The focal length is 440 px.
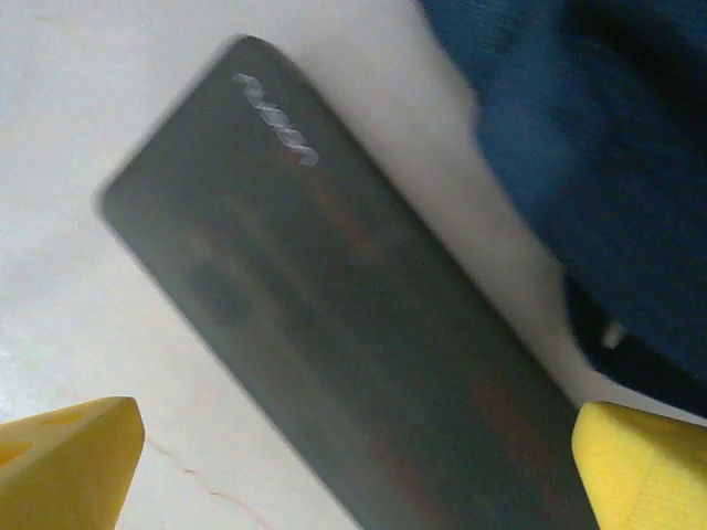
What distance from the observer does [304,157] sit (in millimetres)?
111

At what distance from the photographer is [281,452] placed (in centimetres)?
15.1

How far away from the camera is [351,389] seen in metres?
0.123

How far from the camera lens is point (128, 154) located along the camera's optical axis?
141 mm

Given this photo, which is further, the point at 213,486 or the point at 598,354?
the point at 213,486

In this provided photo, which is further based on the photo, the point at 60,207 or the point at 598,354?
the point at 60,207

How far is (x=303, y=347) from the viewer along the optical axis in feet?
0.404

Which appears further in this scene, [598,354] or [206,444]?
[206,444]

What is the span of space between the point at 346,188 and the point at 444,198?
0.031m

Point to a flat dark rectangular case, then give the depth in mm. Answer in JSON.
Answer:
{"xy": [354, 320], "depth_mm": 118}

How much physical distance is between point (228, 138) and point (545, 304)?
9.9 centimetres

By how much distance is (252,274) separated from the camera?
12.1cm

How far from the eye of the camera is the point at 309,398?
0.126 m

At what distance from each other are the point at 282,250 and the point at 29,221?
0.104 m

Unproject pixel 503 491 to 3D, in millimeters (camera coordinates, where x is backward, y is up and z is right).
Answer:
(-120, -63, 42)

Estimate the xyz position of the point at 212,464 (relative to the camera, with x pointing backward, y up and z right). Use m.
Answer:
(-0.158, -0.073, -0.051)

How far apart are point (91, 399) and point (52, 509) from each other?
10.9cm

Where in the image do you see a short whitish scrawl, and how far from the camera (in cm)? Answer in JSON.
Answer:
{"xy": [276, 118], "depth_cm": 11.0}

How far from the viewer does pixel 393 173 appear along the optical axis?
0.412 feet
